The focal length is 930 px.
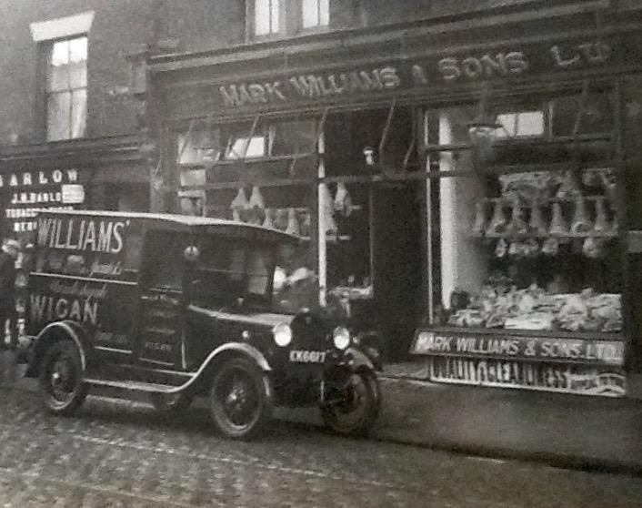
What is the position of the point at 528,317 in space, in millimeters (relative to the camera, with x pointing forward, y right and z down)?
(10758, 2409, 733)

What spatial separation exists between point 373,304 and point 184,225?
4.10 metres

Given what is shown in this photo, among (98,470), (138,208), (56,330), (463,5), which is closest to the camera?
(98,470)

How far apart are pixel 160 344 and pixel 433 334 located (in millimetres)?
3770

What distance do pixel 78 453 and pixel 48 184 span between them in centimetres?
784

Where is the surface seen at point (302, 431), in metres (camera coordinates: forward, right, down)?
(8.81, -0.18, 1.68)

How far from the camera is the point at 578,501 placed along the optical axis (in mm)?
6238

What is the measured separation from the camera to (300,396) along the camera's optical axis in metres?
8.41

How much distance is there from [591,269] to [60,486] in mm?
6477

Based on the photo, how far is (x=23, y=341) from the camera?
988 centimetres

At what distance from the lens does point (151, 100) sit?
13539 mm

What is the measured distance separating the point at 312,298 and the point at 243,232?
320cm

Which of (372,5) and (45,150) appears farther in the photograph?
(45,150)

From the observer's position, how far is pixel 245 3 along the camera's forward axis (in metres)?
12.9

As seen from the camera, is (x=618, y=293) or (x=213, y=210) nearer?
(x=618, y=293)

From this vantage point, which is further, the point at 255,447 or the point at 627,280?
the point at 627,280

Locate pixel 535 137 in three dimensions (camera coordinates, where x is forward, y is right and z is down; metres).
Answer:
(10.70, 2.47, -1.35)

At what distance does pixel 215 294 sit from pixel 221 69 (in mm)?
5110

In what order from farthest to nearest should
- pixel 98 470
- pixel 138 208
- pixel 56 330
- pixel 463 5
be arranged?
pixel 138 208 > pixel 463 5 > pixel 56 330 > pixel 98 470

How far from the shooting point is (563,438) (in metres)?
8.37

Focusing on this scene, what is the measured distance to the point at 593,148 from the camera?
34.0ft

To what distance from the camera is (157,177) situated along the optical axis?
1345 centimetres

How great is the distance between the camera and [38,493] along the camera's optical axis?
6277mm
